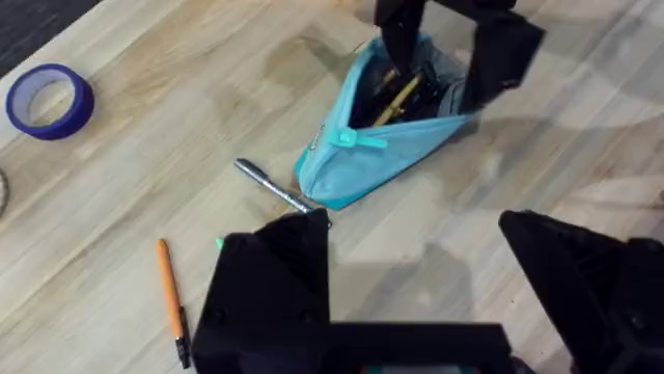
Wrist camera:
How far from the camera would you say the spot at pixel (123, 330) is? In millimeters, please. 422 millimeters
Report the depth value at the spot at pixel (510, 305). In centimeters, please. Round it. 42 centimeters
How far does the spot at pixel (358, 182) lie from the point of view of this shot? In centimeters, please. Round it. 42 centimeters
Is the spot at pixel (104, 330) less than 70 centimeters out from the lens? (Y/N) Y
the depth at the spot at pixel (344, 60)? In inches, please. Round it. 20 inches
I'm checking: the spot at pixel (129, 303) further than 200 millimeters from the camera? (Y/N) Y
